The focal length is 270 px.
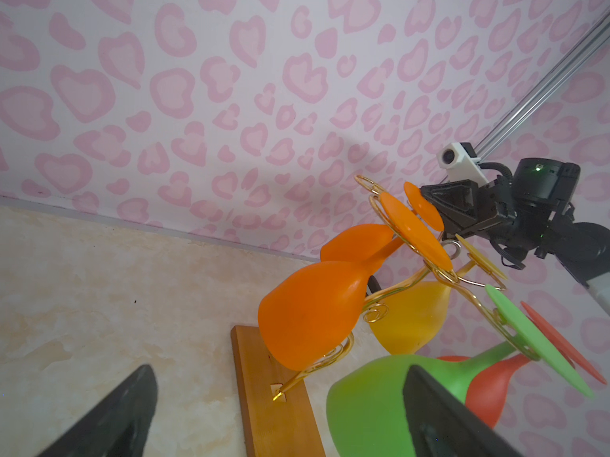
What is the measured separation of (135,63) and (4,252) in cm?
29.9

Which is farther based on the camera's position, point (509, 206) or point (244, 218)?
point (244, 218)

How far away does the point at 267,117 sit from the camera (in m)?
0.497

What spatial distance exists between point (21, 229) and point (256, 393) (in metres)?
0.412

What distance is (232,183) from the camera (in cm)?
55.4

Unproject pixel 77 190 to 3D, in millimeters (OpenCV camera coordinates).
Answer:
(-392, -62, 418)

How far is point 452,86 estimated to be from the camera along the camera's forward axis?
65.7 cm

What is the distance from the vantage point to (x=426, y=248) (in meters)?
0.204

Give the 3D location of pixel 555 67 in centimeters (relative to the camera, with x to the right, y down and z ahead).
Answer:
(63.1, -38.3, 75.3)

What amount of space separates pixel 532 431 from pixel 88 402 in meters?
0.906

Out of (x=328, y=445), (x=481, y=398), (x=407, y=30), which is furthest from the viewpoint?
(x=407, y=30)

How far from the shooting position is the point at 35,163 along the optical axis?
0.366 m

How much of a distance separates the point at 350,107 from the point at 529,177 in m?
0.320

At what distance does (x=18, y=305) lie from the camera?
0.940 feet

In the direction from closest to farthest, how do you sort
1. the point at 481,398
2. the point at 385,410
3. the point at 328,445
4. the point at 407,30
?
the point at 385,410 → the point at 481,398 → the point at 328,445 → the point at 407,30

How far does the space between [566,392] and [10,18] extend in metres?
1.148

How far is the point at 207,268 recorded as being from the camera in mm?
523

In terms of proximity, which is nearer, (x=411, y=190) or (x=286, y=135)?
(x=411, y=190)

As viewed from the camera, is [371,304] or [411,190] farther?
[411,190]

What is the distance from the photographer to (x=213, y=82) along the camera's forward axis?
1.369 ft

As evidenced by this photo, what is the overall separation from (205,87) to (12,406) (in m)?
0.441

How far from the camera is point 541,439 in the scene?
0.668 metres

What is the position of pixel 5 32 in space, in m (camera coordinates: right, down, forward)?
(-0.353, -0.217, 0.276)
